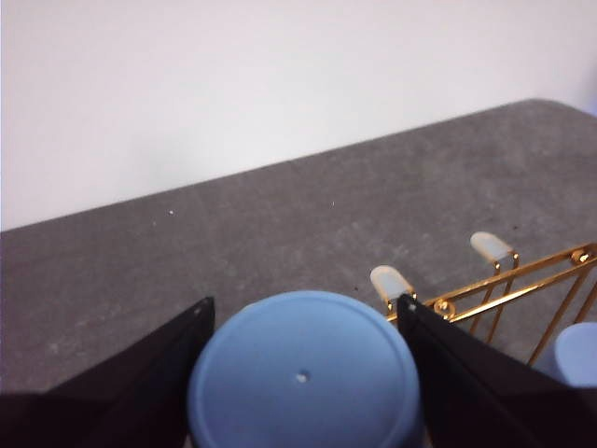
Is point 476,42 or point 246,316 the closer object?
point 246,316

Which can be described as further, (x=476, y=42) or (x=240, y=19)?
(x=476, y=42)

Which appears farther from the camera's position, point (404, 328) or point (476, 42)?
point (476, 42)

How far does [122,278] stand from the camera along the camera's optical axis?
478 millimetres

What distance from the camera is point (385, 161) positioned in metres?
0.663

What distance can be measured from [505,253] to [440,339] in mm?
199

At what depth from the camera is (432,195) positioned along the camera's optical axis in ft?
1.924

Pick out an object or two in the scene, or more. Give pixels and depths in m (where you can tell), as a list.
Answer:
- upside-down blue cup (303, 372): 0.097 m
- gold wire cup rack (505, 289)

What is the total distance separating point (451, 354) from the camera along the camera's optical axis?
0.308 ft

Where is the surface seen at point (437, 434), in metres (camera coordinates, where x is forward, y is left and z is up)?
(0.104, -0.032, -0.051)

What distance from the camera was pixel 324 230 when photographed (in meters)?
0.534

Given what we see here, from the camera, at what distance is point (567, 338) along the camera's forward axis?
0.222m

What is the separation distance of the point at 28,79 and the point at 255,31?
0.870 feet

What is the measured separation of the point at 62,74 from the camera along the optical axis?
473 mm

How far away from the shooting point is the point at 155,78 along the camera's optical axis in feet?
1.702

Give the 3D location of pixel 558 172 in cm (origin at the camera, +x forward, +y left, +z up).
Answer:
(62.2, -36.9, 7.6)

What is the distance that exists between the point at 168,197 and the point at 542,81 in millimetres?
722

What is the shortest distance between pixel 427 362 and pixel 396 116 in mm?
658
